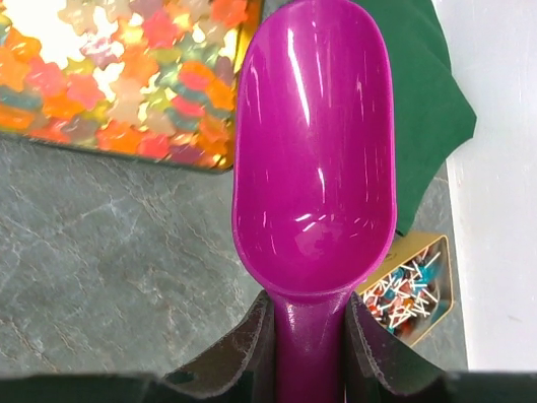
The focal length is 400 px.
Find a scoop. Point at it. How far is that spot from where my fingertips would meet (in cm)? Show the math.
Where the fingertips would meet: at (311, 300), depth ~ 14.9 cm
Scoop: at (315, 190), depth ~ 13.1 cm
Ahead = object depth - fingertip depth = 13.1 - 14.9 = -1.8 cm
Right of the fingertips ~ 0.1 cm
Down from the fingertips ~ -3.9 cm
Distance = sqrt(ahead**2 + right**2 + down**2) = sqrt((-1.8)**2 + 0.1**2 + (-3.9)**2) = 4.3 cm
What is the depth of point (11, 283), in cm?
25.3
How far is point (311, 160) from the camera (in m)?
0.133
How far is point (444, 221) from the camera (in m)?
0.608
